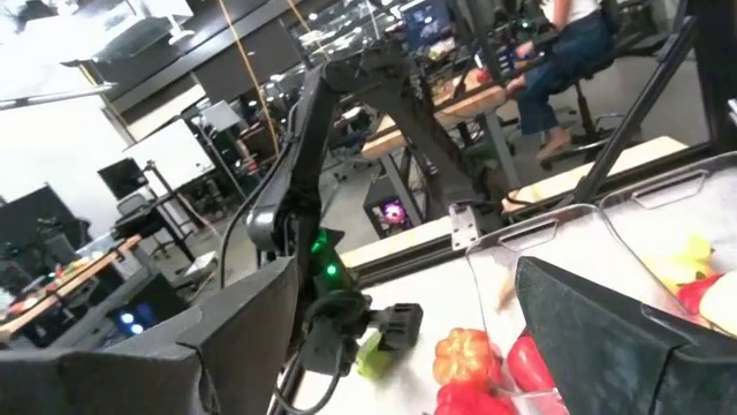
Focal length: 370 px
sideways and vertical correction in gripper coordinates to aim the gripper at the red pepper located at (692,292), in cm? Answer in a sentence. The sideways and vertical offset from the gripper's axis to the red pepper located at (692,292) is 27.9 cm to the right and 12.7 cm down.
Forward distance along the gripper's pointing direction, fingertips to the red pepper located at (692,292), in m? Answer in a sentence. The approach-axis offset between the TCP and the red pepper located at (692,292) is 0.194 m.
